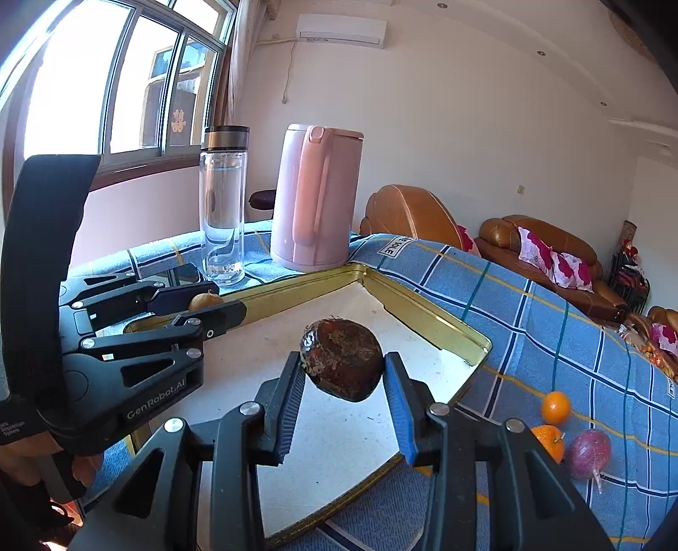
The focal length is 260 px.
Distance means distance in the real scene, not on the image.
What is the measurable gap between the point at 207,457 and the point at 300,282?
23.1 centimetres

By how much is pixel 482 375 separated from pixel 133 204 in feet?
5.11

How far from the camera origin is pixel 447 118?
1.90 metres

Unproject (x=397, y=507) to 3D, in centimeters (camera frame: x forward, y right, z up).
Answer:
(12.5, 3.6, -14.3)

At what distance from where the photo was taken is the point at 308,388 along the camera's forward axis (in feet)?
0.67

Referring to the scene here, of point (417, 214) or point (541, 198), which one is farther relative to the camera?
point (541, 198)

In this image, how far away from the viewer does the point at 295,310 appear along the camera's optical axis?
28.9 cm

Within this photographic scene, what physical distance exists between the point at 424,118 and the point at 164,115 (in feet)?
6.97

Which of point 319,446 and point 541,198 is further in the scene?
point 541,198

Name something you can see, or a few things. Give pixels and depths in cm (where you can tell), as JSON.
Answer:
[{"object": "larger dark brown wrinkled fruit", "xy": [343, 366], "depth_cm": 10.6}, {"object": "purple fruit", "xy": [590, 453]}]

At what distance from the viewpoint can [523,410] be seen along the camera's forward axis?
20.0 centimetres

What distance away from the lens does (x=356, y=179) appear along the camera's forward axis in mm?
377

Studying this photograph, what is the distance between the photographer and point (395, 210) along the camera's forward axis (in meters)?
1.38

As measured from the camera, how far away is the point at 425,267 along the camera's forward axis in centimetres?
38.9

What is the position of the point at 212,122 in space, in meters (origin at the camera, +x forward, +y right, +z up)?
(1.584, -1.045, 1.369)

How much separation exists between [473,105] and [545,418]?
2.73m

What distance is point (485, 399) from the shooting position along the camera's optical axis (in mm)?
217

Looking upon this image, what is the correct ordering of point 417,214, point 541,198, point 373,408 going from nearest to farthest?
point 373,408, point 417,214, point 541,198
